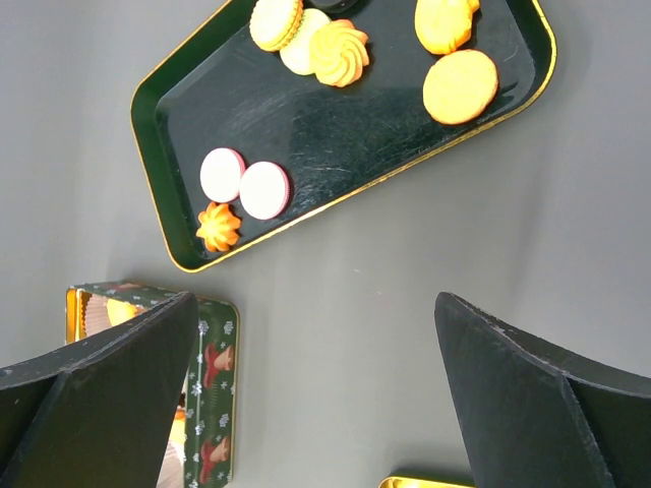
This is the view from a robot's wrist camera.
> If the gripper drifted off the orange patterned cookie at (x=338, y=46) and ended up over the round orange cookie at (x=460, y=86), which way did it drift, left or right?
Right
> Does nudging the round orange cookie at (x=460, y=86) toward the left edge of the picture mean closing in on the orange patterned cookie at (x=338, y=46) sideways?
Yes
